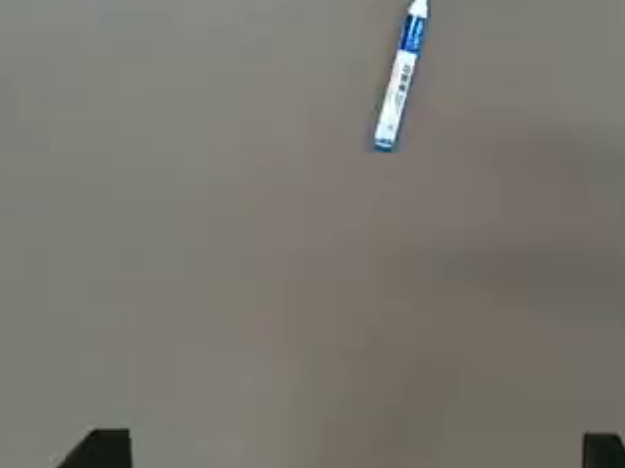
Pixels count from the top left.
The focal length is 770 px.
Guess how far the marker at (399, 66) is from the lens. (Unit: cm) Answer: The marker at (399, 66) sits about 58.0 cm away.
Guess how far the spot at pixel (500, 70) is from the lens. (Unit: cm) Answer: The spot at pixel (500, 70) sits about 58.6 cm away.
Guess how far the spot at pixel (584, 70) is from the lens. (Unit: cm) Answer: The spot at pixel (584, 70) sits about 58.1 cm away.
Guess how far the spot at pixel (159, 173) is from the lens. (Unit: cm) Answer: The spot at pixel (159, 173) sits about 62.7 cm away.
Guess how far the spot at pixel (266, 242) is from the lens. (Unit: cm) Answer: The spot at pixel (266, 242) sits about 63.5 cm away.
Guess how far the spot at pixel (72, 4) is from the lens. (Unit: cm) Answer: The spot at pixel (72, 4) sits about 59.8 cm away.
